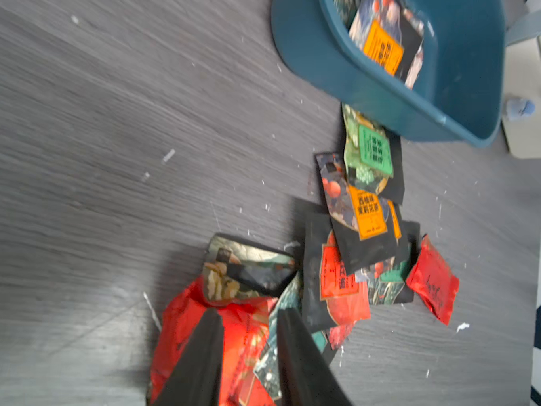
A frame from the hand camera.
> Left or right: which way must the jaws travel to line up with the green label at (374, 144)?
Right.
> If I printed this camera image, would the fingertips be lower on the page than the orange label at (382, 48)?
Yes.
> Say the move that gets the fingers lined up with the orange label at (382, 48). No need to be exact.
Right 112 millimeters / up 77 millimeters.
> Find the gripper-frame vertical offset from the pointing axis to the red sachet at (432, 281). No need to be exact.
Down 134 millimeters.
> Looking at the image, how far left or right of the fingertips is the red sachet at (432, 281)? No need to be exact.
Right 203 millimeters.
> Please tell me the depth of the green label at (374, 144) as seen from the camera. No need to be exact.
~247 millimeters.
